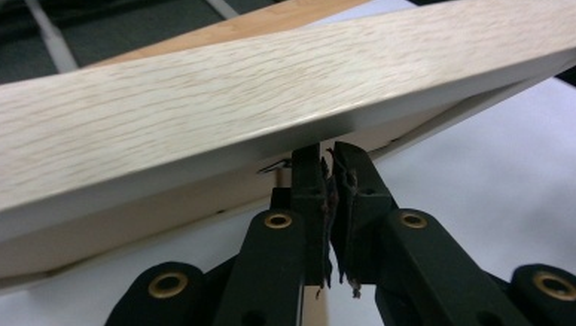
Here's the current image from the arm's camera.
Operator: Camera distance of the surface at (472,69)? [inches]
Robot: 4.4 inches.
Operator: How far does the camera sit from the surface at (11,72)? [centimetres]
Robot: 128.2 centimetres.
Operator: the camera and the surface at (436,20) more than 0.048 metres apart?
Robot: Yes.
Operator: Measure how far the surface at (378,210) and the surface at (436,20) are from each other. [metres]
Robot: 0.081 metres.
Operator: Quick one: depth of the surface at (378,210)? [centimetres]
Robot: 7.9 centimetres.
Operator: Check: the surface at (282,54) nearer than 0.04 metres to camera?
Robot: No.
